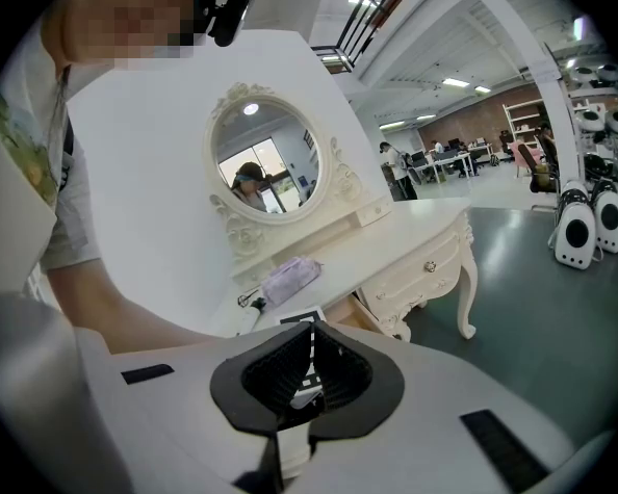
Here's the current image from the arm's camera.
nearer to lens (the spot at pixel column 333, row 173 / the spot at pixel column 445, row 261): The spot at pixel column 445, row 261
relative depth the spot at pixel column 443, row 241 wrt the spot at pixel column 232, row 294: -24.7 centimeters
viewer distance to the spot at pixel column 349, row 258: 45.3 centimeters
